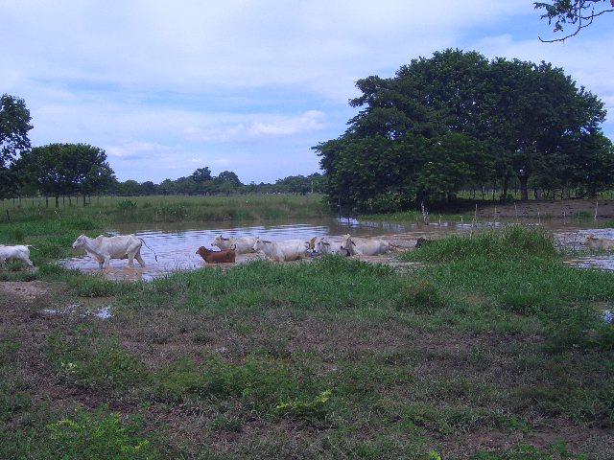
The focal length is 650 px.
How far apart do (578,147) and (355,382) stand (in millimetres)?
40476

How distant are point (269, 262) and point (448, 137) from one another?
27.0 meters

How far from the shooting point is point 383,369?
706 centimetres

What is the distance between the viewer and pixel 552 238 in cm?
1766

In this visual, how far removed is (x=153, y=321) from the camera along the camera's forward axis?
958 cm

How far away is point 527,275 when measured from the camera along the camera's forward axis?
41.9 feet

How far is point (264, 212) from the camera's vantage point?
148 feet

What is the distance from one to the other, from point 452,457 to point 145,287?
29.3ft

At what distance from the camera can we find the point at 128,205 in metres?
44.6

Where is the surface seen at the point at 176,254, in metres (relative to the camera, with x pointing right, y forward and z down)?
(-4.45, 21.97, 0.83)

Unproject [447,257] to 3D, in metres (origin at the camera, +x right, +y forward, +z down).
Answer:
(3.48, 15.98, 0.68)

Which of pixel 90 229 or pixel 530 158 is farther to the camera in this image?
pixel 530 158

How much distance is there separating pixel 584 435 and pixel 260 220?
38434mm

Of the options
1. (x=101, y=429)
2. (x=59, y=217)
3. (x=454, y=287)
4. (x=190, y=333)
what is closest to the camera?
(x=101, y=429)

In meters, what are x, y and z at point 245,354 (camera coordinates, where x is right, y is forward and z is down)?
(-0.75, 7.83, 1.50)

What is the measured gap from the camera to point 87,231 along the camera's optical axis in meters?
30.3

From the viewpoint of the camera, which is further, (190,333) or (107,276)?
(107,276)

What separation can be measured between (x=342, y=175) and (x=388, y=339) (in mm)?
34777

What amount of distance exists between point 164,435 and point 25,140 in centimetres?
3704

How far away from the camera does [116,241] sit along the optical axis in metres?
18.2

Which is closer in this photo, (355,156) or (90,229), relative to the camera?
(90,229)

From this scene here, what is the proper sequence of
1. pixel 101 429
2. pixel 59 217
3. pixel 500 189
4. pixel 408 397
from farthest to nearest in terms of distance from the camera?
1. pixel 500 189
2. pixel 59 217
3. pixel 408 397
4. pixel 101 429

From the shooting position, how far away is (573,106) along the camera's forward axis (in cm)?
4231
